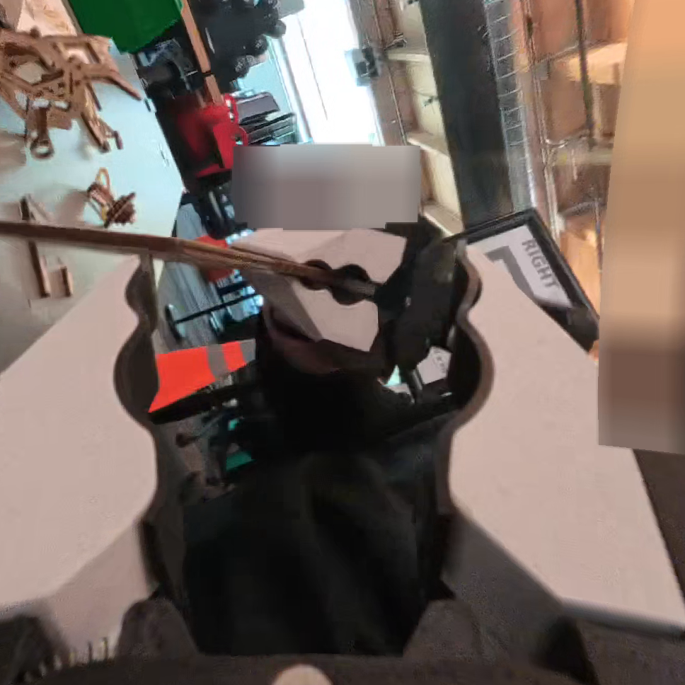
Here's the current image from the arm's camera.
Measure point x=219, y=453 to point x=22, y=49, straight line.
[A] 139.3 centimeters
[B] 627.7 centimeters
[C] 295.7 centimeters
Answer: C
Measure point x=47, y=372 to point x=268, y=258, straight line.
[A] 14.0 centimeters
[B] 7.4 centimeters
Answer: A
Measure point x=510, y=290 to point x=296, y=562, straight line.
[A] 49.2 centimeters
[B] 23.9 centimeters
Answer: B
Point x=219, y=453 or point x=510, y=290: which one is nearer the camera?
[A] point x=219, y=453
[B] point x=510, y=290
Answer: B
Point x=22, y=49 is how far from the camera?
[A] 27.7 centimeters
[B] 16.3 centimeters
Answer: A
